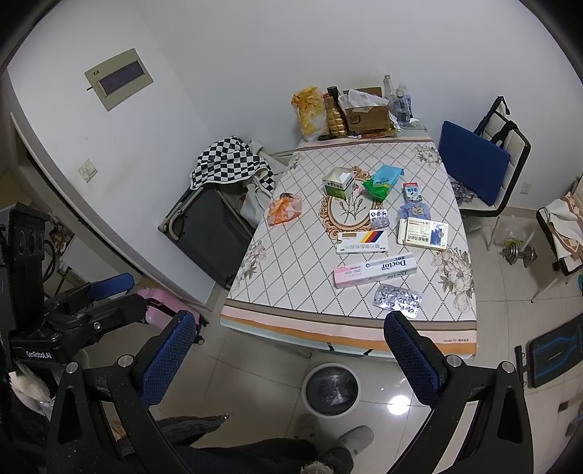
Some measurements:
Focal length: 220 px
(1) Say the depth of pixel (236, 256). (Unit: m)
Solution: 1.550
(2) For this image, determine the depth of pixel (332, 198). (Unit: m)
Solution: 0.768
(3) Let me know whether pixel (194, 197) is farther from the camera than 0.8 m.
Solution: Yes.
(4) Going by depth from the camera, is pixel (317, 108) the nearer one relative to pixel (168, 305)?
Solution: Yes.
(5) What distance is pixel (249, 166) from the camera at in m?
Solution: 1.349
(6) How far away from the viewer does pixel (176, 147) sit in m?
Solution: 1.186
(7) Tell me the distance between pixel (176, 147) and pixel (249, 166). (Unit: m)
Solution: 0.495
